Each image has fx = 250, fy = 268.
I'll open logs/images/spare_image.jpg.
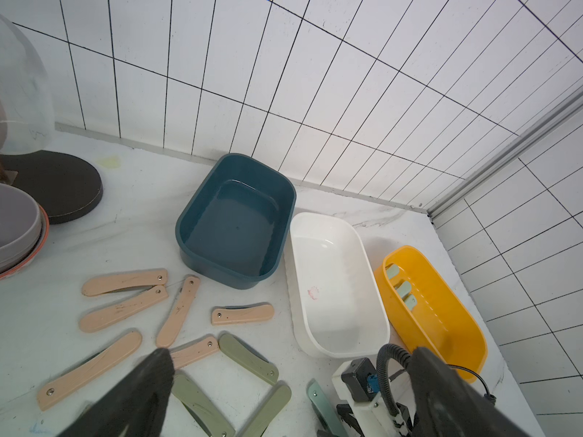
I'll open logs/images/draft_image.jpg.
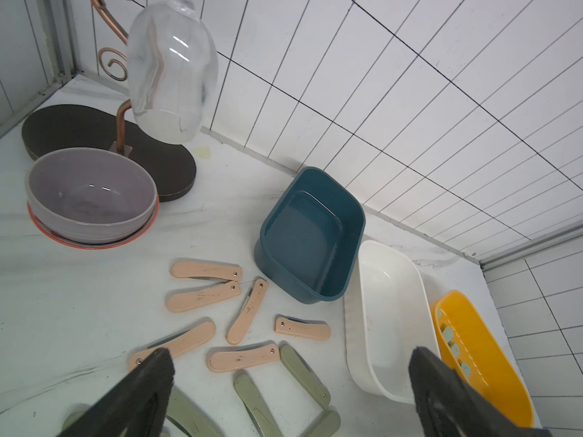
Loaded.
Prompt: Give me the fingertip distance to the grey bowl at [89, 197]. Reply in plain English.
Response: 323 mm from the fingertips.

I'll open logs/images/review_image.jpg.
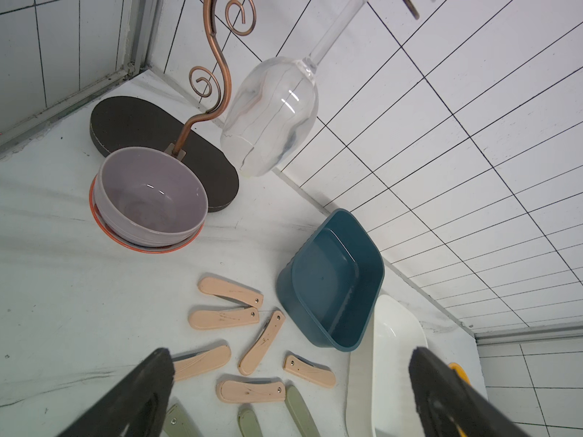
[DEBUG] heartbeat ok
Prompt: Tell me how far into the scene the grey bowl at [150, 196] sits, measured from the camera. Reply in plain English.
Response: I'd estimate 307 mm.

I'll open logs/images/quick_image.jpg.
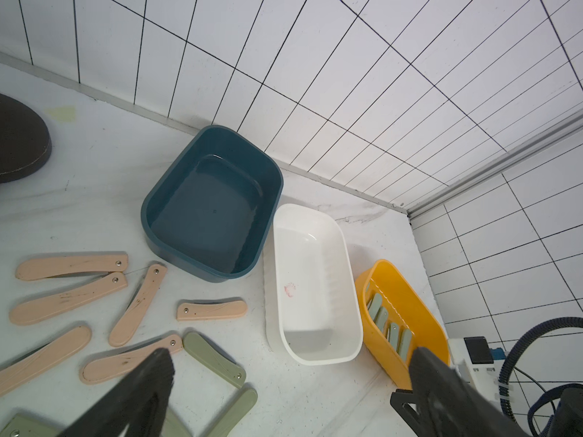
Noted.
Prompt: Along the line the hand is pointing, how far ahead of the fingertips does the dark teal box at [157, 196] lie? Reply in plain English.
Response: 242 mm from the fingertips.

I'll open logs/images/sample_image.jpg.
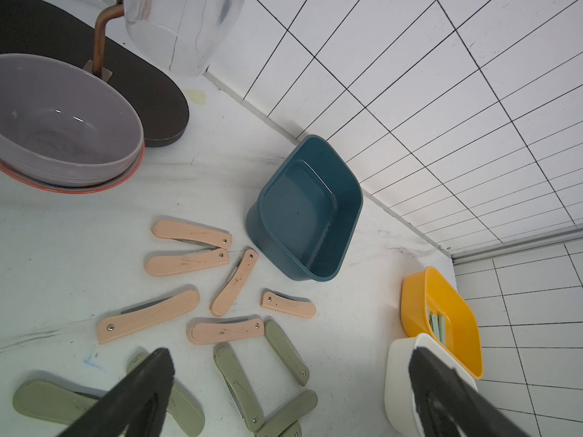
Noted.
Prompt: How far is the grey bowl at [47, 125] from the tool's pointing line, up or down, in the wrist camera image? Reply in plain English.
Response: Estimate: 58 mm up.

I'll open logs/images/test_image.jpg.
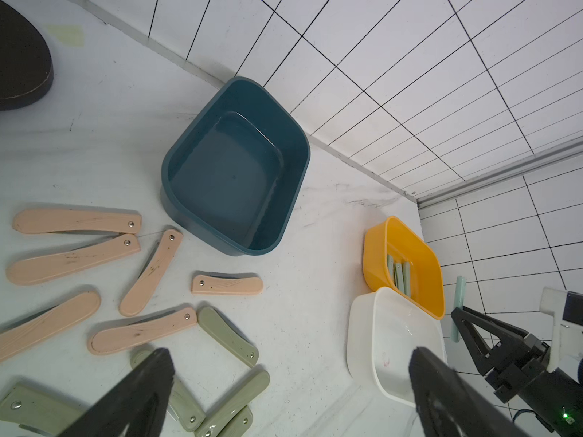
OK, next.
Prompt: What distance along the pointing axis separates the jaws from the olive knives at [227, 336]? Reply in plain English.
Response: About 147 mm.

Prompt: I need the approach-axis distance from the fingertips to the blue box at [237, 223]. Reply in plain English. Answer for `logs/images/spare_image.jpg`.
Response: That'd be 356 mm.

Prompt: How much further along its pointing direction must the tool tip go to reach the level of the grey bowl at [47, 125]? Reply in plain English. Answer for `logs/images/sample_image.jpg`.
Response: Approx. 186 mm.

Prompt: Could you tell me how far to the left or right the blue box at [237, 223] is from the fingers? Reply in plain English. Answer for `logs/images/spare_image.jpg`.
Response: Best guess: 91 mm to the left.

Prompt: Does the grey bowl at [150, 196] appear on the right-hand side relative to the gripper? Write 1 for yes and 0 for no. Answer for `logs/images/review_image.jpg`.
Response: 0

